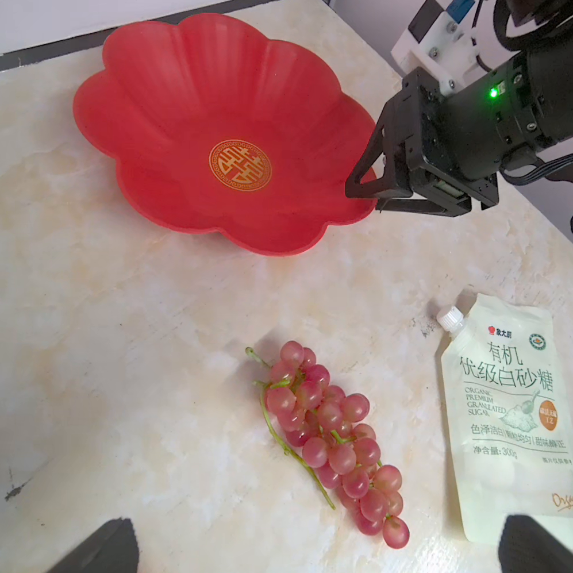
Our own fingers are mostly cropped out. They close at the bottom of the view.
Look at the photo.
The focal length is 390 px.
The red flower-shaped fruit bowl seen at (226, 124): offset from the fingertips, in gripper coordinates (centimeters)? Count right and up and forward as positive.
[-8.3, 8.0, 37.0]

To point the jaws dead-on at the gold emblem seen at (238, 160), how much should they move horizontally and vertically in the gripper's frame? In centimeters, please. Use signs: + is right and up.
[-6.9, 5.2]

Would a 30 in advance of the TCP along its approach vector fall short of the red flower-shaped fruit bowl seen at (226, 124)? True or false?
false

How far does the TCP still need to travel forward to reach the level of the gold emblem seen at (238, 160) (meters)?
0.340

